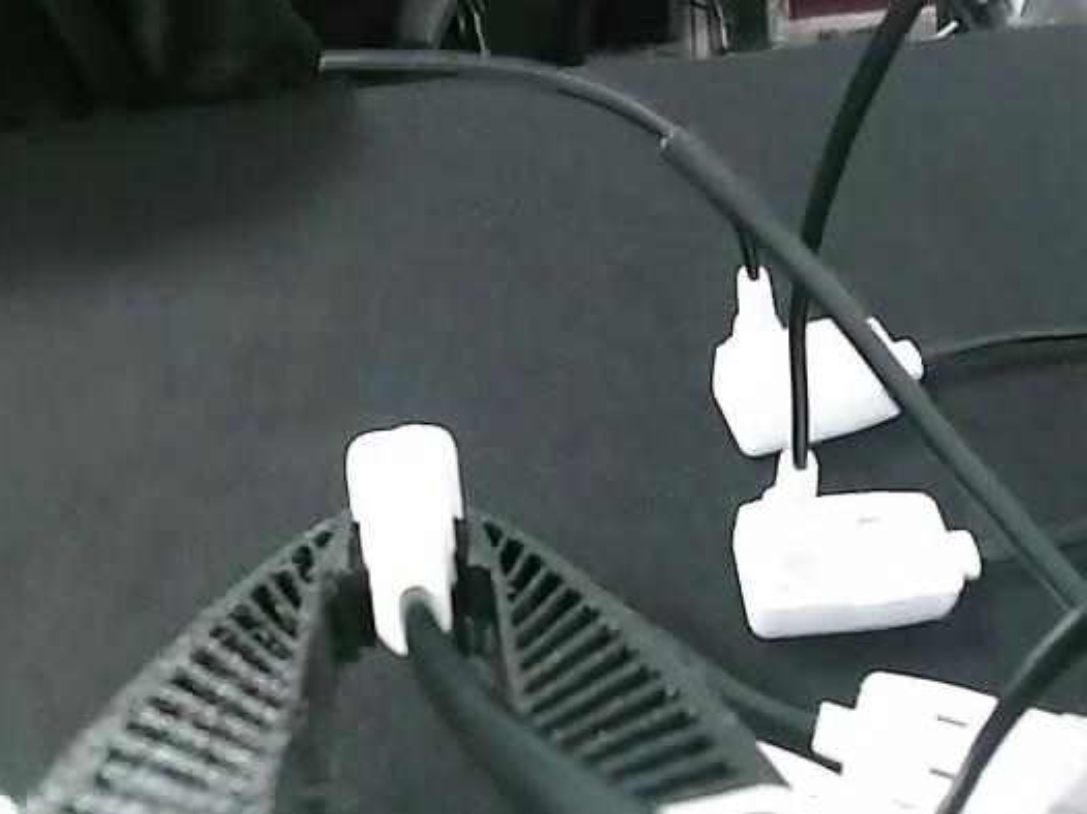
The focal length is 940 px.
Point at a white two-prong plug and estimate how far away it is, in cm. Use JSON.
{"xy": [402, 481], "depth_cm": 12.7}
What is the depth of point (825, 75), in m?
0.370
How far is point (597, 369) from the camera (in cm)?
30.0
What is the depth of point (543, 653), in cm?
10.5
